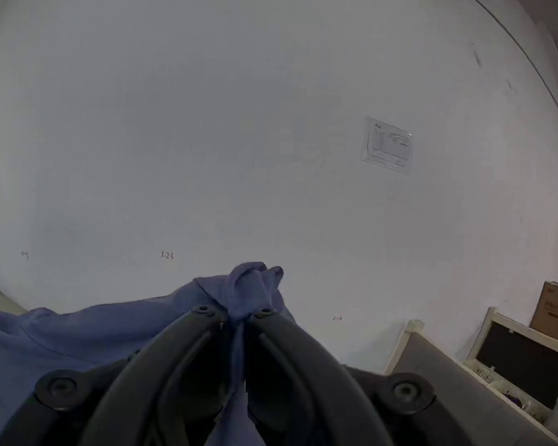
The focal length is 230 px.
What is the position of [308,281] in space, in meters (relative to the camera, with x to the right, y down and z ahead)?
(0.097, 0.191, 0.754)

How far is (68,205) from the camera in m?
0.562

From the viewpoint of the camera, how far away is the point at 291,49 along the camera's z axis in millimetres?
645

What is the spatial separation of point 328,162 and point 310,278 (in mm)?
375

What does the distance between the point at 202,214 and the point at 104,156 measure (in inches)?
14.76

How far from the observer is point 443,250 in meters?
0.865

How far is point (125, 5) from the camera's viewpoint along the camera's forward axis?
0.480 meters

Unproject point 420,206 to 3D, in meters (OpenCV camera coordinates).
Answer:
(0.554, -0.048, 0.814)

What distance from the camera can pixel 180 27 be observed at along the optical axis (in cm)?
55.4

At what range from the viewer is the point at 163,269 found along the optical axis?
65.8 cm

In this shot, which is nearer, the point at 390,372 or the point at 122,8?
the point at 122,8

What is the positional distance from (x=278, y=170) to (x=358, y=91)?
16.36 inches

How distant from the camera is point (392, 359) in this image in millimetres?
816

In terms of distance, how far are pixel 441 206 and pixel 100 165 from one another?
127.6 cm

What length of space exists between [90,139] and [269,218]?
2.115 ft

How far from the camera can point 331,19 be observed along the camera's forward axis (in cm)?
65.8

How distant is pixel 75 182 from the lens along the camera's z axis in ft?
1.830

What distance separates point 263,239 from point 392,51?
2.987 ft

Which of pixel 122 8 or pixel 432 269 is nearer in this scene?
pixel 122 8

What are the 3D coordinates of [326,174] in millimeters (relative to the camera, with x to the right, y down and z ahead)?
(151, -148, 721)

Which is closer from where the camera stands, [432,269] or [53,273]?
[53,273]
